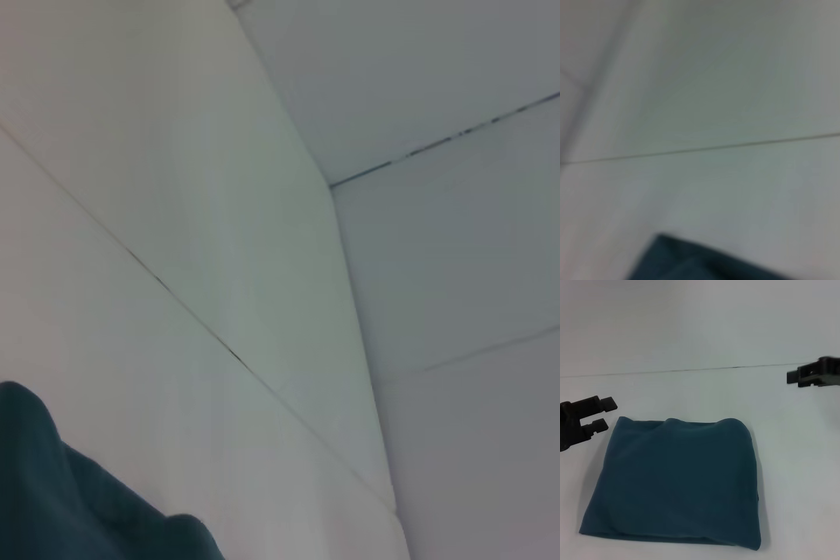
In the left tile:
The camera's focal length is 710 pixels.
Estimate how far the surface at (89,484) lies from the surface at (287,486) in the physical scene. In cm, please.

27.0 cm

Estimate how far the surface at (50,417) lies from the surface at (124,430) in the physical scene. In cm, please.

7.4 cm

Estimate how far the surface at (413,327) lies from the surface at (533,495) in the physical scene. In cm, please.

28.4 cm

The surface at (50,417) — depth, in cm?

29.3 cm

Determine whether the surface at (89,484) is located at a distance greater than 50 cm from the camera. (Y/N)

N

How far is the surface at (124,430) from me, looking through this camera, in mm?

363 mm

